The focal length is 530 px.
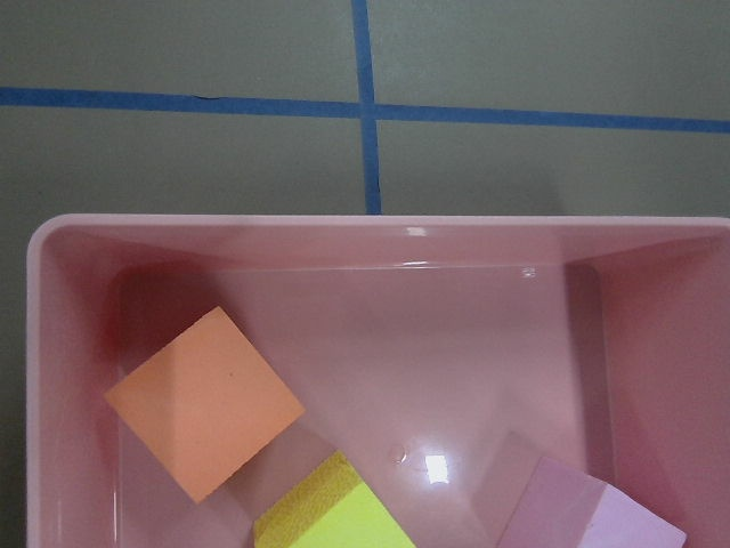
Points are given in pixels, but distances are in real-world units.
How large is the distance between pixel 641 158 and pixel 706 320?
143mm

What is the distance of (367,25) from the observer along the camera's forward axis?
0.338m

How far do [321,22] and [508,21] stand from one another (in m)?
0.131

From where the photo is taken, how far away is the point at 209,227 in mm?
209

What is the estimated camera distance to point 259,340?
0.302 meters

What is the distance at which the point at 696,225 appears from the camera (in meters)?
0.264

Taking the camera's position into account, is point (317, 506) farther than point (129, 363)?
No

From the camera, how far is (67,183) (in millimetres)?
286

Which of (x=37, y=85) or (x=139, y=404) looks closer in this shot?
(x=139, y=404)

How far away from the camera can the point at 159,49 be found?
0.998ft

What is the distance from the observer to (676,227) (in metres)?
0.264

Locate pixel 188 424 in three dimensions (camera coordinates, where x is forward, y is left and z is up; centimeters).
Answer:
(23.5, 7.8, -6.6)

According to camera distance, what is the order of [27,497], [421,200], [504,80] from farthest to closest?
[504,80] > [421,200] > [27,497]

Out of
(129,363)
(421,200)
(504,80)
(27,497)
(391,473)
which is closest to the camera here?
(27,497)

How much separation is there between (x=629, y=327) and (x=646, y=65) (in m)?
0.197

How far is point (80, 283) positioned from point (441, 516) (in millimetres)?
239

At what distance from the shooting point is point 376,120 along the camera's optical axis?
0.334 metres

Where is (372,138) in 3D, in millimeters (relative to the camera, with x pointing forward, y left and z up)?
(332, -5, 86)

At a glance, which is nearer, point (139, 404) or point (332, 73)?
point (139, 404)

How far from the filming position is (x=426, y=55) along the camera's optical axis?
0.345 m

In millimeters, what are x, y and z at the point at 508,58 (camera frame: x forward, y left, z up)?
(360, -97, 148)

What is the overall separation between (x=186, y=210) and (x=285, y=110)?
85mm

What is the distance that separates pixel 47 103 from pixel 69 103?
11mm
